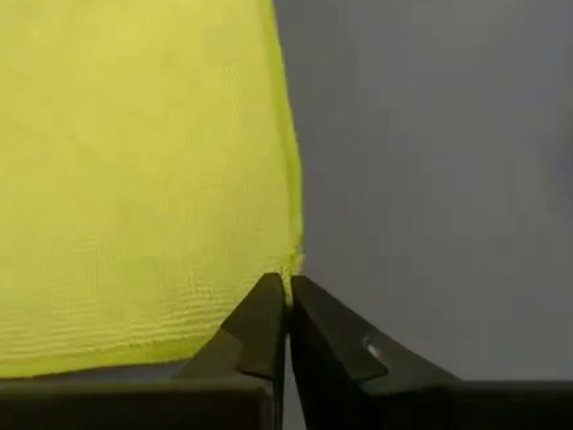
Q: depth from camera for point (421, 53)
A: 23 cm
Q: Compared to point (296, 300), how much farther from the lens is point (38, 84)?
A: 6 cm
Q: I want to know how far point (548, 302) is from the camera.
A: 20 cm
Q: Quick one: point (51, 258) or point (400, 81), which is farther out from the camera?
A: Point (400, 81)
